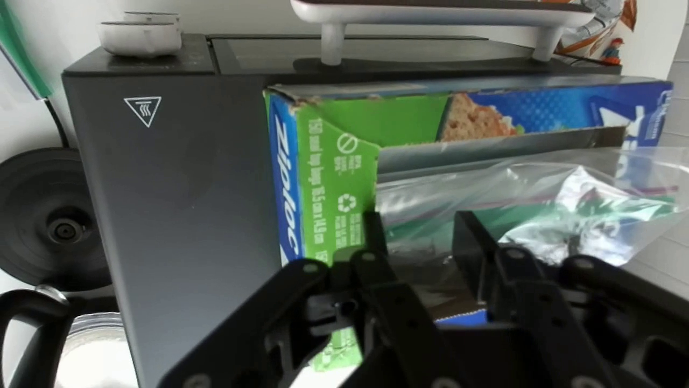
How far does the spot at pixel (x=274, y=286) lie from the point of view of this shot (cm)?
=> 11.1 centimeters
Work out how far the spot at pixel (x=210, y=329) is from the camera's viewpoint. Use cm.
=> 25.0 centimeters
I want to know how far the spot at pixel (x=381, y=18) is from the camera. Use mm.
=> 214 millimeters
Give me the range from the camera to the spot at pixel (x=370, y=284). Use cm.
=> 10.6 centimeters
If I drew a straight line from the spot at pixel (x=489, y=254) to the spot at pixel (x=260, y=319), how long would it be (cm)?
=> 8.1 centimeters
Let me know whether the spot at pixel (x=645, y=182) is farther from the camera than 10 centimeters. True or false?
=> True
